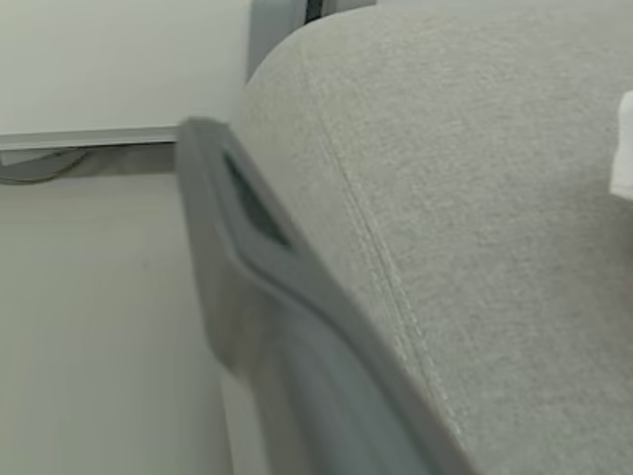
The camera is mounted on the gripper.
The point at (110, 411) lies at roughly 67.9 centimetres from the camera.
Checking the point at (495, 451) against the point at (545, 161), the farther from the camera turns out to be the point at (545, 161).
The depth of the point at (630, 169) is 31.7 centimetres.
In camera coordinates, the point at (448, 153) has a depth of 39.9 centimetres.
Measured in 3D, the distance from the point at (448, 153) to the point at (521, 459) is 15.0 centimetres.
